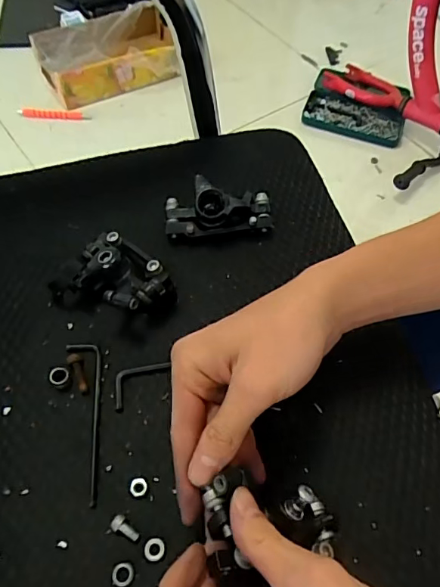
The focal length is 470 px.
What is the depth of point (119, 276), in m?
0.331
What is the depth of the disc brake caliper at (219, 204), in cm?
38.2
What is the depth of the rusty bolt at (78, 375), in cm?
32.7
